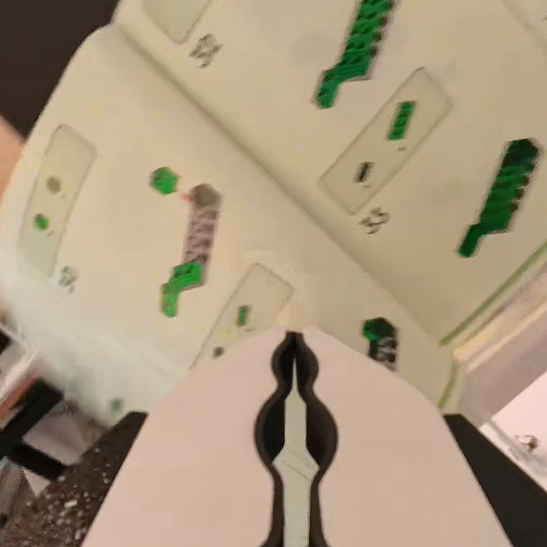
Which is the more distant of point (3,299) and point (55,420)?
Point (55,420).
Is it the case that point (34,388) lies farther from the camera than point (407,47)?
Yes.
For the log: distance between point (431,188) and point (3,299)? I need it in millimetres.
178mm.
what depth is point (369,376) at
I need it in millimetres.
104mm.
